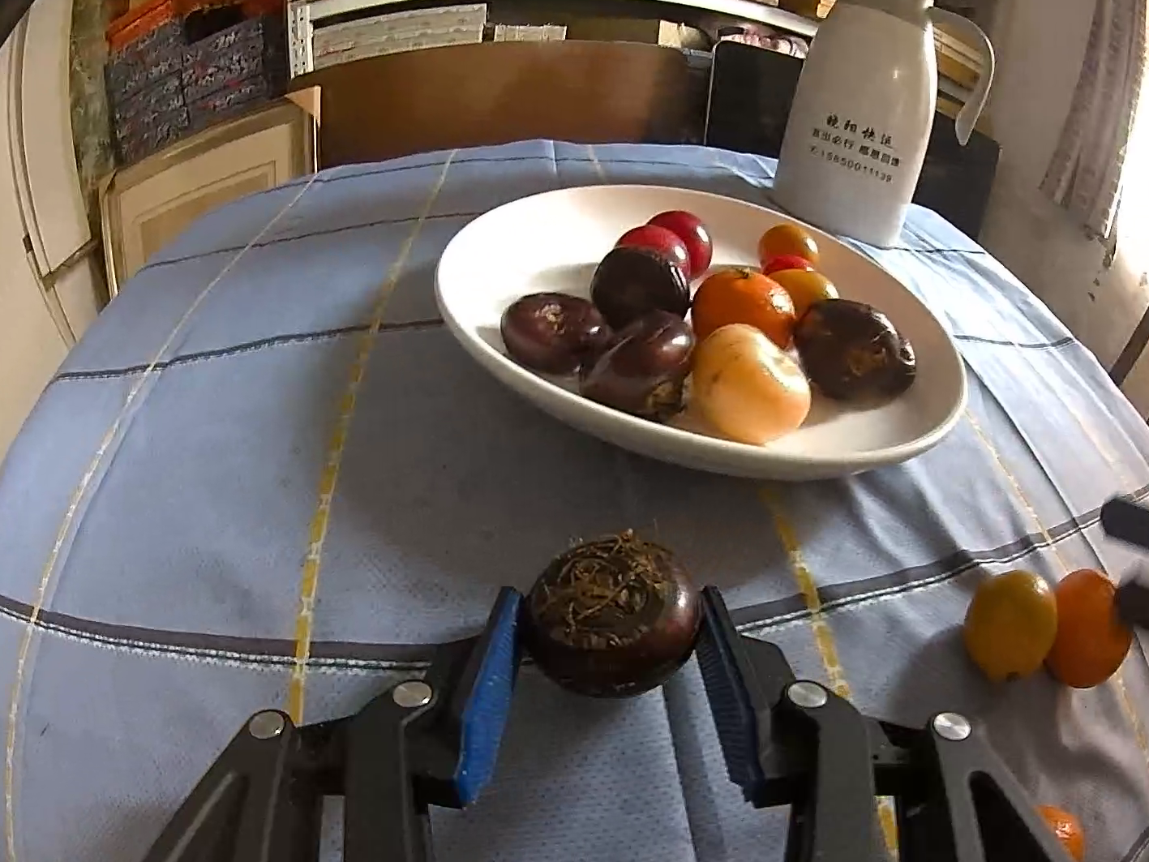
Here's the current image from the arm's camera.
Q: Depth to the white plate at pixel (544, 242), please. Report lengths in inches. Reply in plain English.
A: The white plate at pixel (544, 242) lies at roughly 10.2 in from the camera.
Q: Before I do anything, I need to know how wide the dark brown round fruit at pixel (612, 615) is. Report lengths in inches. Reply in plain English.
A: The real-world width of the dark brown round fruit at pixel (612, 615) is close to 1.6 in.
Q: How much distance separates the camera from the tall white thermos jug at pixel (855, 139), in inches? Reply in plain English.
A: Seen from the camera, the tall white thermos jug at pixel (855, 139) lies at a depth of 12.4 in.
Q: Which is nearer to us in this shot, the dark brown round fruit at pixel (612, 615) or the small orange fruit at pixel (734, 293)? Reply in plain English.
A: The nearer to the camera, of the dark brown round fruit at pixel (612, 615) and the small orange fruit at pixel (734, 293), is the dark brown round fruit.
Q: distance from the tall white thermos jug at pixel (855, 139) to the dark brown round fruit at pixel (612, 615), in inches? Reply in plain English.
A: In the real scene, the tall white thermos jug at pixel (855, 139) and the dark brown round fruit at pixel (612, 615) are separated by 17.2 in, point to point.
